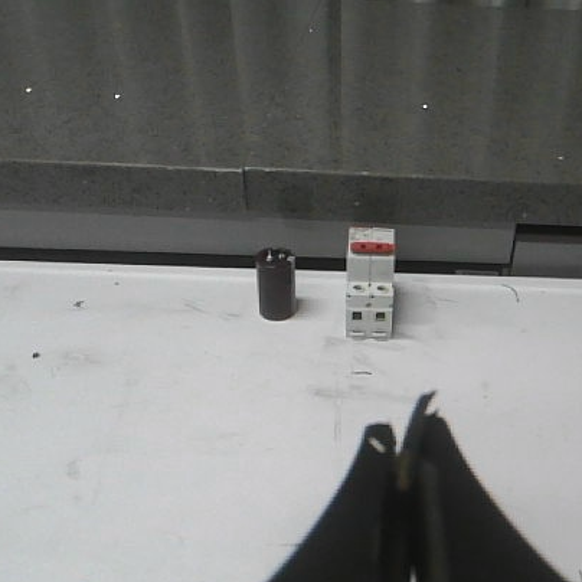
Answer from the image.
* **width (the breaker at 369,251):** 3 centimetres
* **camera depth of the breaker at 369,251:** 52 centimetres
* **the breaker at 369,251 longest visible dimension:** 8 centimetres
